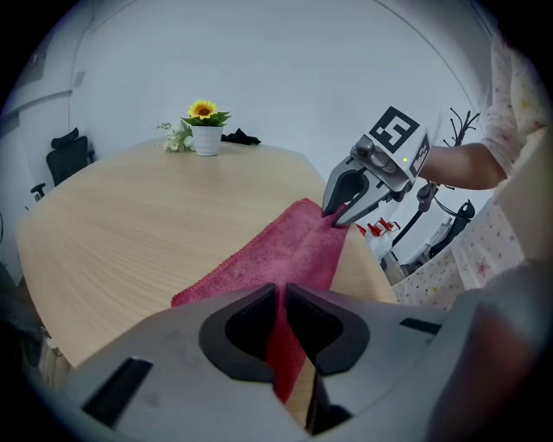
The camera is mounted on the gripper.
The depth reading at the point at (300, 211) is 21.8 centimeters.
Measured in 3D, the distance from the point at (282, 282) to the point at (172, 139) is 56.1 centimeters.
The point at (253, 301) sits 7.4 centimeters from the camera.
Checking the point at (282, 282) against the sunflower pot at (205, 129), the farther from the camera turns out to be the sunflower pot at (205, 129).
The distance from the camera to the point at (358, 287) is 13.7 centimeters.
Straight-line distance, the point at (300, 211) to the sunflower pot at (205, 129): 37.6 centimeters.
